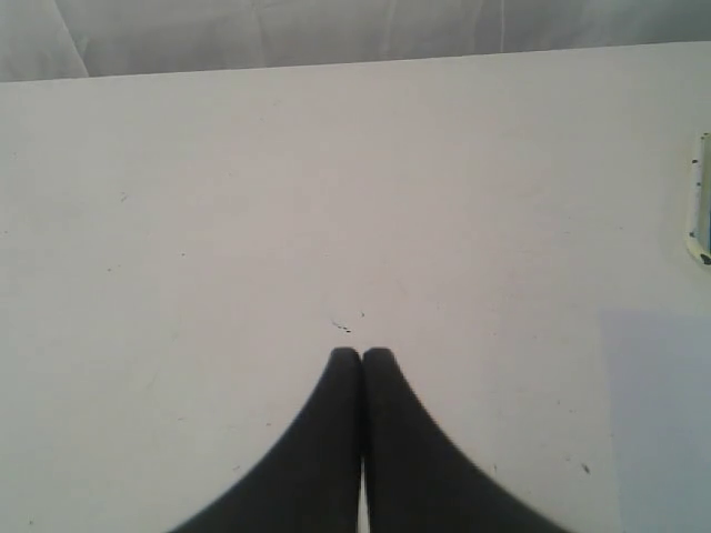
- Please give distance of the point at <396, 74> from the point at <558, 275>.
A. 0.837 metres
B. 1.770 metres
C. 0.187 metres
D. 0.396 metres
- D
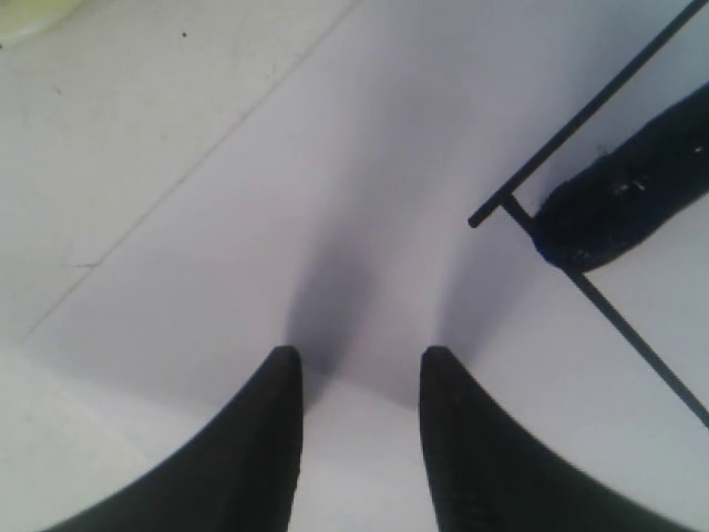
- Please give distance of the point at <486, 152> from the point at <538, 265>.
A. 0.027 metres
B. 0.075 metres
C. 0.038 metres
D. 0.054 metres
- A
